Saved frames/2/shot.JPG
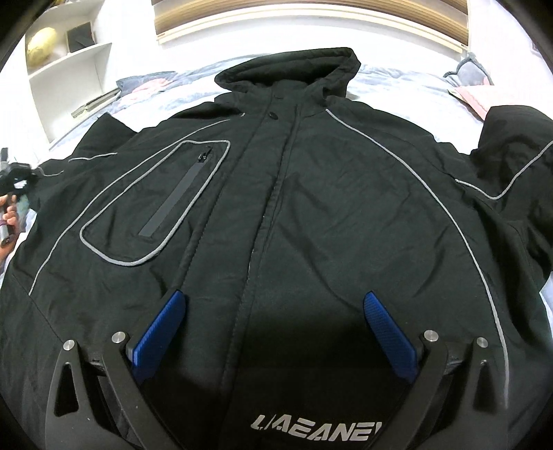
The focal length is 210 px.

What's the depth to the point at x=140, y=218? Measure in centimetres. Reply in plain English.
Maybe 15.4 centimetres.
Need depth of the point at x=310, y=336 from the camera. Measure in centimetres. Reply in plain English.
Estimated at 9.7 centimetres.
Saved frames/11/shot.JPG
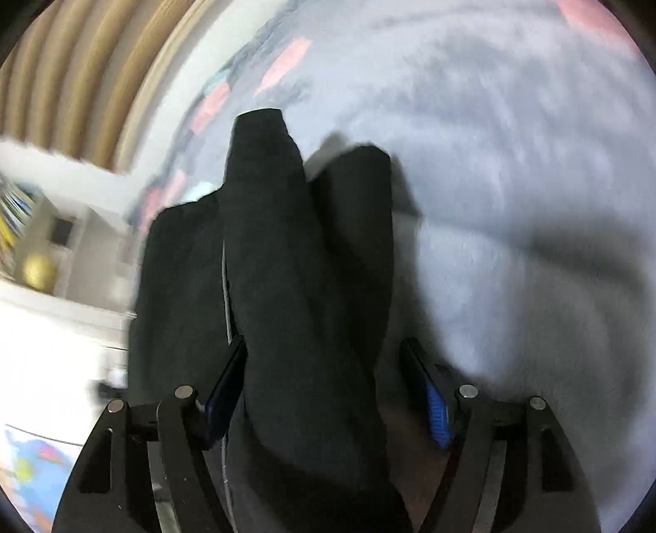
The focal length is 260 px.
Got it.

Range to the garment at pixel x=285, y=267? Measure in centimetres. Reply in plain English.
Estimated at 10.3 centimetres.
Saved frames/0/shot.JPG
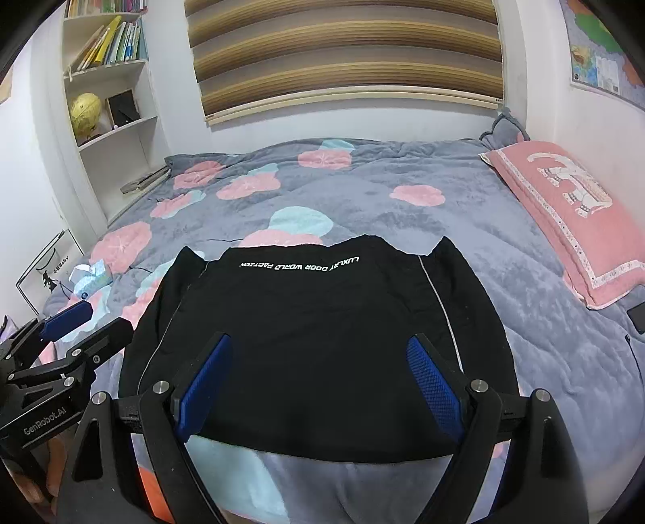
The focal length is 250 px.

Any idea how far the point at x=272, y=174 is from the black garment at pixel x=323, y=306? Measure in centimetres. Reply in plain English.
~72.1 centimetres
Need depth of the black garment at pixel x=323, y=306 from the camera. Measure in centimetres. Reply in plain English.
It's 28.6 centimetres away.
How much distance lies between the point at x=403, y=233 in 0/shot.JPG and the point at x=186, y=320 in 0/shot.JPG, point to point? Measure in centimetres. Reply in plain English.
45.3 centimetres
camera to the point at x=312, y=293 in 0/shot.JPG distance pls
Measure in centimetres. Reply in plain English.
Approximately 30.4 centimetres.
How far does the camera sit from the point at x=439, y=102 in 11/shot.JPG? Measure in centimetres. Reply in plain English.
The camera is 13.7 centimetres from the point at x=439, y=102 in 11/shot.JPG.
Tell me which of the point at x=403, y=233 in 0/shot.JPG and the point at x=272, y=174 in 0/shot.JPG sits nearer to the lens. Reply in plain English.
The nearer one is the point at x=403, y=233 in 0/shot.JPG.
